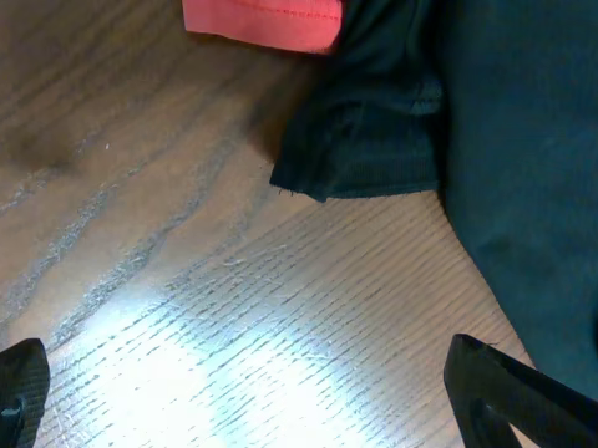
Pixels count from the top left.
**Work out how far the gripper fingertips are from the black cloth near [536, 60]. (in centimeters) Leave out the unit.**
14.9

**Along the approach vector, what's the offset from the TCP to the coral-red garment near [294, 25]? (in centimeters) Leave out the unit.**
8.5

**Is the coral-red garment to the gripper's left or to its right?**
right

